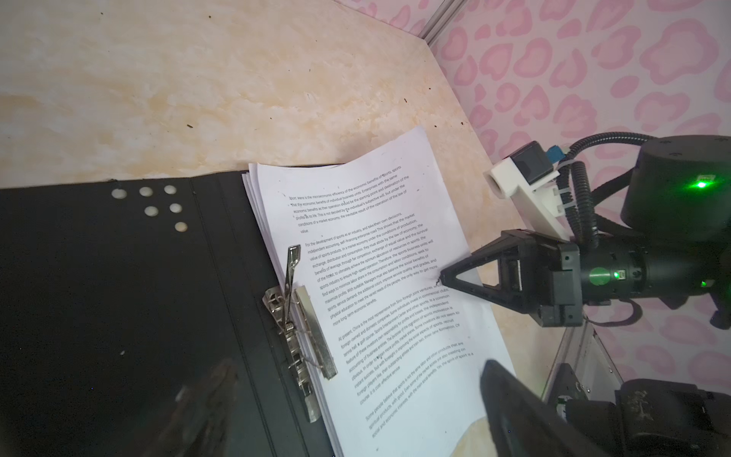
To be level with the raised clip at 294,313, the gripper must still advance 3.6 in.
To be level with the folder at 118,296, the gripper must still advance 2.6 in.
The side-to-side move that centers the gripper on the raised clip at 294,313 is 1.9 in to the left.
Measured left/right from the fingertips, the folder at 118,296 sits 5.8 in to the left.
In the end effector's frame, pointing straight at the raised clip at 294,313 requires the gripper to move down.
